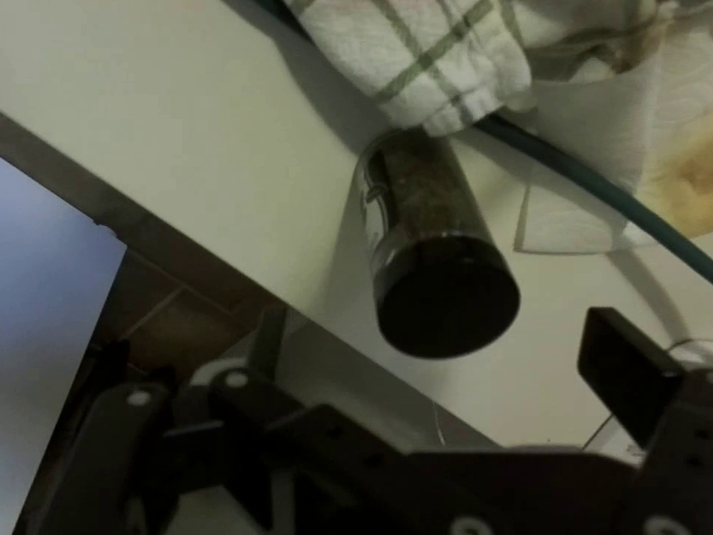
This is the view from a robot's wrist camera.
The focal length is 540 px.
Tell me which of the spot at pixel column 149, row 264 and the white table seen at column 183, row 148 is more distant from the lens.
spot at pixel column 149, row 264
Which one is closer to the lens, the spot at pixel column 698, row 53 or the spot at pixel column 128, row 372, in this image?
spot at pixel column 698, row 53
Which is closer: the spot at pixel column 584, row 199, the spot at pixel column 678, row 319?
spot at pixel column 584, row 199
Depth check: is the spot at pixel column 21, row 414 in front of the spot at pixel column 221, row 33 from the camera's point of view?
No
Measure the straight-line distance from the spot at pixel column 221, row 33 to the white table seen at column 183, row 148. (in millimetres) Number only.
50
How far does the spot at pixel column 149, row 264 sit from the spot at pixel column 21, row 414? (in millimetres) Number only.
469
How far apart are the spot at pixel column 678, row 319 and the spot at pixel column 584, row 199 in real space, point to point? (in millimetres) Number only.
120
